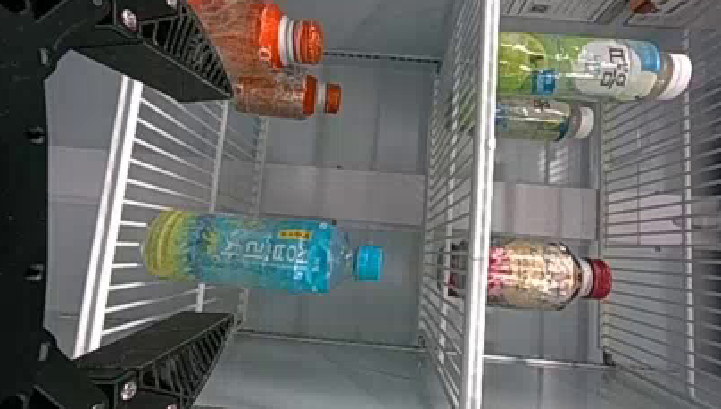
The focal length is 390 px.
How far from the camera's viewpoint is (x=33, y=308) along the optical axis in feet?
0.281

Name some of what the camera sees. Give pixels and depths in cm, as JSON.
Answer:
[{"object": "smaller orange bottle", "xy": [275, 95], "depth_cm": 46.5}, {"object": "larger orange bottle", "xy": [241, 33], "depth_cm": 33.5}]

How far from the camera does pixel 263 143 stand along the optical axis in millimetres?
639

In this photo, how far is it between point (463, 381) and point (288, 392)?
191mm

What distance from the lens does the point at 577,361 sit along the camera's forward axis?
577 mm

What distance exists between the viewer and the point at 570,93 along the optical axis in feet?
1.109

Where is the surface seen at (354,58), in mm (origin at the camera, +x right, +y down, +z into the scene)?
(-10, -246, 648)

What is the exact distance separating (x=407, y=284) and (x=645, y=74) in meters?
0.438

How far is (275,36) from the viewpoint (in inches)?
13.45

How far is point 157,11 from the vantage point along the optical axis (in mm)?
133

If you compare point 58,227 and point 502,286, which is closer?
point 502,286

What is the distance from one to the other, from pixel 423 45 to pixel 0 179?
0.596 m

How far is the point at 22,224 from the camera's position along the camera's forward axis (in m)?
0.080

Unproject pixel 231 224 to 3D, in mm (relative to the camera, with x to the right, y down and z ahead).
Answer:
(-115, 17, 349)

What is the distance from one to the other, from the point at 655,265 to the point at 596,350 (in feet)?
0.531

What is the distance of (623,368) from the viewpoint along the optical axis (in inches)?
21.12

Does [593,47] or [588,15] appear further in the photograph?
[588,15]

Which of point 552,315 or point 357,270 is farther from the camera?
point 552,315
